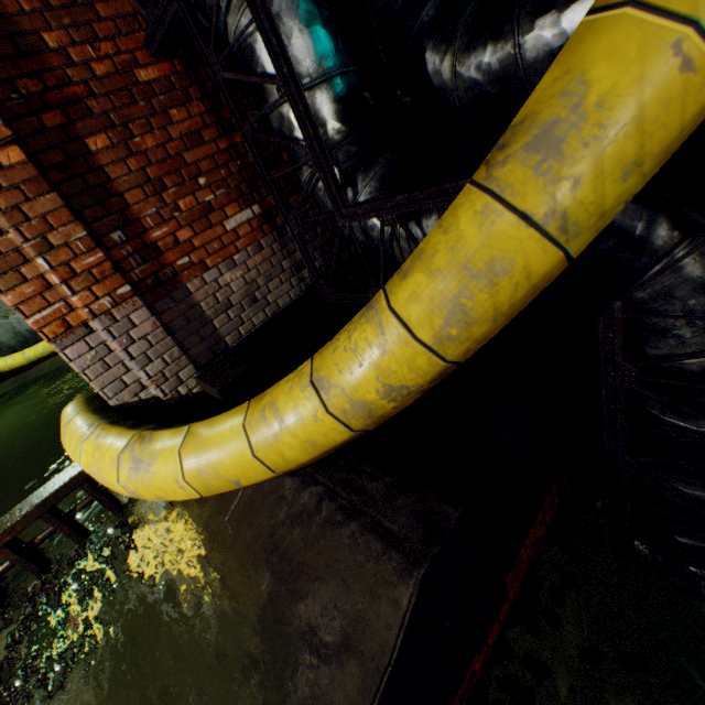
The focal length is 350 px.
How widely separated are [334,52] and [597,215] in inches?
73.4

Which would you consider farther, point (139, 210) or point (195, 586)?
point (139, 210)

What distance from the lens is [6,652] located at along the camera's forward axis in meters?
2.60

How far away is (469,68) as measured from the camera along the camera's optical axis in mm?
2221

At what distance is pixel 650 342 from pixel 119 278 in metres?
3.15

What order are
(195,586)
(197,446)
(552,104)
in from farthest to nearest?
1. (195,586)
2. (197,446)
3. (552,104)

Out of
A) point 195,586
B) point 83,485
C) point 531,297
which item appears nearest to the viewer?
point 531,297

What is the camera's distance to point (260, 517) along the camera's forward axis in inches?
88.7

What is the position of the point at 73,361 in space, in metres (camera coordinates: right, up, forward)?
(-1.99, -0.07, 2.51)

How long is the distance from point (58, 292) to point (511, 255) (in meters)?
2.82

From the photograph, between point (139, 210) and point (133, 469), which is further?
point (139, 210)

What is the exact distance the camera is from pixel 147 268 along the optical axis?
2676 mm

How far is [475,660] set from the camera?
2189 millimetres

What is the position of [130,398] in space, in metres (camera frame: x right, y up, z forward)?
(-1.75, -0.36, 2.78)

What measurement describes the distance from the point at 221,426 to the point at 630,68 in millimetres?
1901

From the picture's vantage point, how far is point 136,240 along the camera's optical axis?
8.55ft

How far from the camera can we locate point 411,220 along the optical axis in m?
2.05

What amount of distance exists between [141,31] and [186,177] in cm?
93

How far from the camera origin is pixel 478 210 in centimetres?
106

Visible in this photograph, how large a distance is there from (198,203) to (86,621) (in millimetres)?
3227

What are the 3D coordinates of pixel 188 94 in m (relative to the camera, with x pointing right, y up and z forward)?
(-1.25, 1.98, 2.70)

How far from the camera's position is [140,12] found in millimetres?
2434
